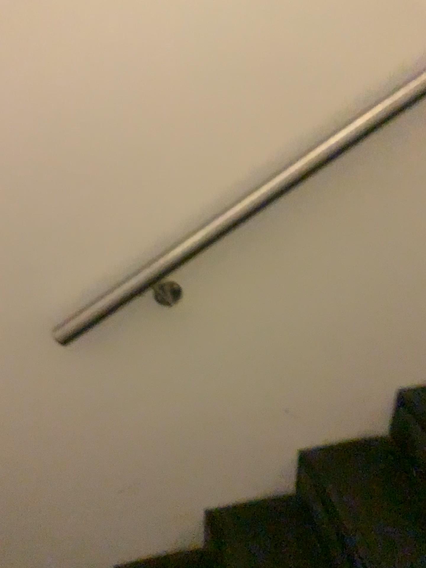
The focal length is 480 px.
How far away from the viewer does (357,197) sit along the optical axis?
3.35ft

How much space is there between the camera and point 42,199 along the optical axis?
874mm

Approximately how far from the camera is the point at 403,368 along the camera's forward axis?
131 centimetres

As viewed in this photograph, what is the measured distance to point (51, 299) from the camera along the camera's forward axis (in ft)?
3.17

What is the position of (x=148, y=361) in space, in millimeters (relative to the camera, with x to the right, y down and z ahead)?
(-144, 191, 1091)

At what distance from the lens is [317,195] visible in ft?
3.26

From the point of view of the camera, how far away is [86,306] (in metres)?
0.94

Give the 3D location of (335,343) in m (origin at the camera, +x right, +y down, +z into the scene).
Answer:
(0.31, 0.16, 1.20)

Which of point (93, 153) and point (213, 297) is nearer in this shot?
point (93, 153)

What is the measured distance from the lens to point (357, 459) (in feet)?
4.23

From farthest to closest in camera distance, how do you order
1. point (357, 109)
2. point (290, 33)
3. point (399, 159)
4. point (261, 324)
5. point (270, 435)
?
1. point (270, 435)
2. point (261, 324)
3. point (399, 159)
4. point (357, 109)
5. point (290, 33)

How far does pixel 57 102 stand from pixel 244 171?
36 cm

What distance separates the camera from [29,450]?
1.12 m

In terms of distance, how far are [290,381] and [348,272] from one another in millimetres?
323

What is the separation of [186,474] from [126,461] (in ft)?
0.59

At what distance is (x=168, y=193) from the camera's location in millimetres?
923

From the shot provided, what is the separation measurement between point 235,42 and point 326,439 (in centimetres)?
105

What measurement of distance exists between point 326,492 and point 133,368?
59cm

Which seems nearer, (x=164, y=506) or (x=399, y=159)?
(x=399, y=159)

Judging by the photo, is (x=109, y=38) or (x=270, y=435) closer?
(x=109, y=38)

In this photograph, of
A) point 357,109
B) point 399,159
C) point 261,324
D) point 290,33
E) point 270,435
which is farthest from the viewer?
point 270,435

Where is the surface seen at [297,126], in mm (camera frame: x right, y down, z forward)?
(164, -292, 926)

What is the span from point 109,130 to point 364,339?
79 centimetres
